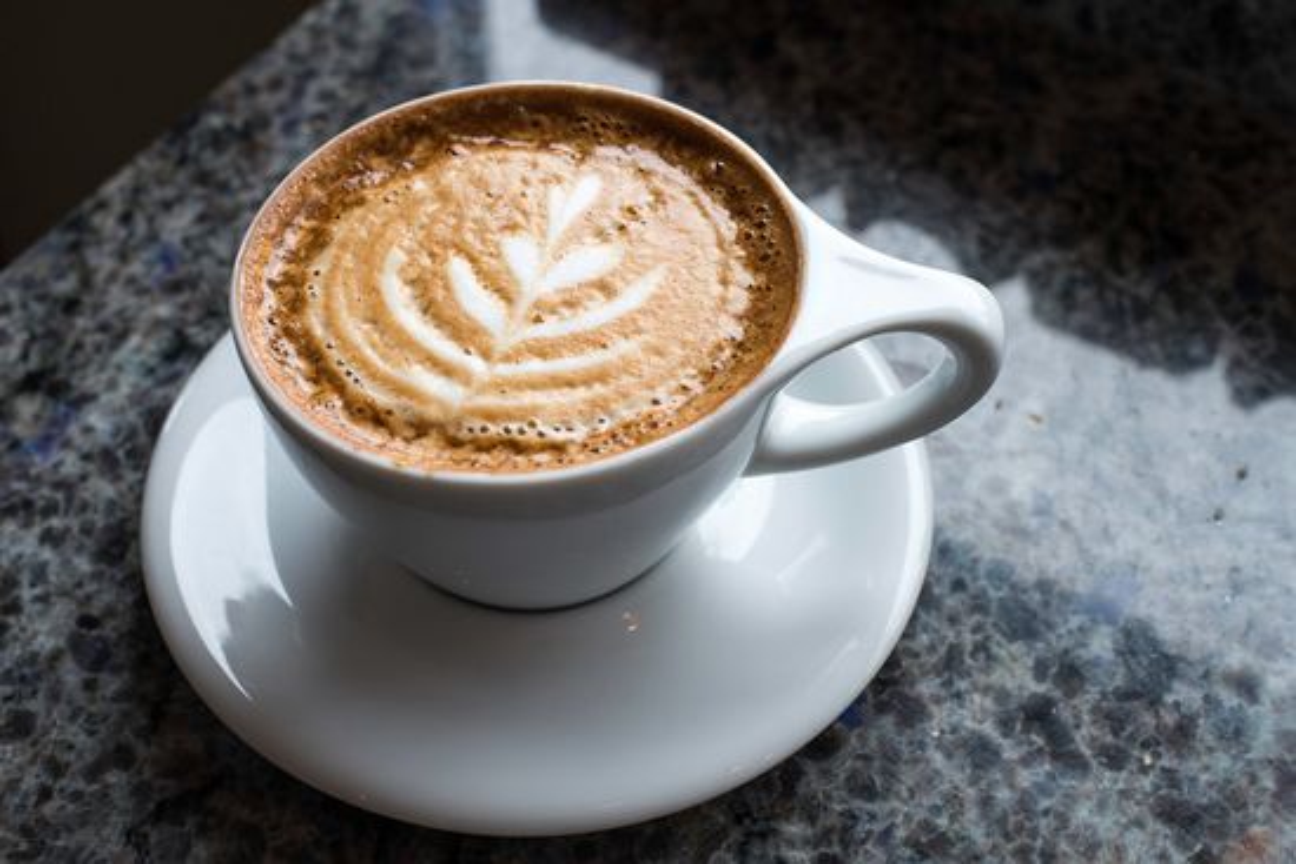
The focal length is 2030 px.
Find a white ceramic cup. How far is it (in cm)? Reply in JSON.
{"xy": [663, 472], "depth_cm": 33.4}
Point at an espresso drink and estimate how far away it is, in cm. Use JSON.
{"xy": [517, 281], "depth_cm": 36.8}
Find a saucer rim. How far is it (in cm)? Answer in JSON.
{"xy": [444, 820], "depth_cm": 34.1}
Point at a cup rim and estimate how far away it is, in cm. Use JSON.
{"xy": [512, 476], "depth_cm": 32.6}
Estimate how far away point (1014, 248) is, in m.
0.463
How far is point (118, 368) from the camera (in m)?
0.435
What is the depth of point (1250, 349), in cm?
44.0
